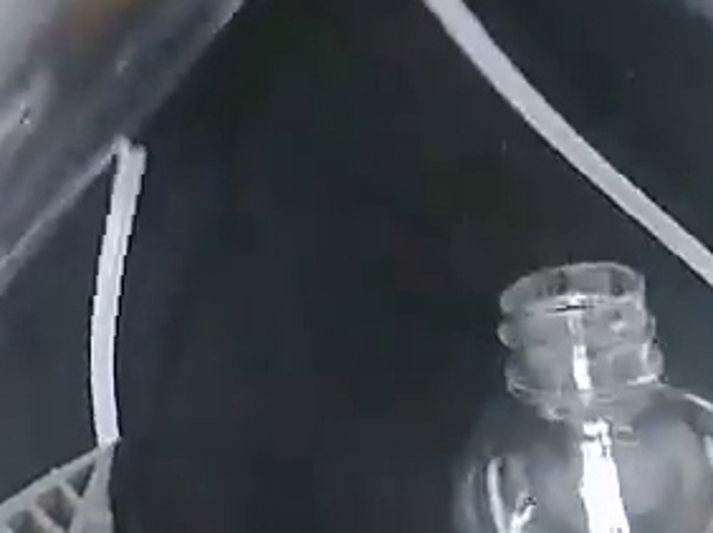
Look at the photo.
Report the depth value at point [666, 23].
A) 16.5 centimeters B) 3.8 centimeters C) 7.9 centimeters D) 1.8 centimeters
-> A
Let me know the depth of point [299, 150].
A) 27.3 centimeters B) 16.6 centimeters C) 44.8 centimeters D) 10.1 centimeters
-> B
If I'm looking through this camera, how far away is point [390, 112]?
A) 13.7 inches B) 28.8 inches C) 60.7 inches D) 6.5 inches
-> D
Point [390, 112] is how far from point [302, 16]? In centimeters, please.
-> 1.8 centimeters
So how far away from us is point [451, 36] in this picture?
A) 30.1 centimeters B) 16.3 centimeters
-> B
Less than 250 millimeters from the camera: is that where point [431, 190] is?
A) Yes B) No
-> A
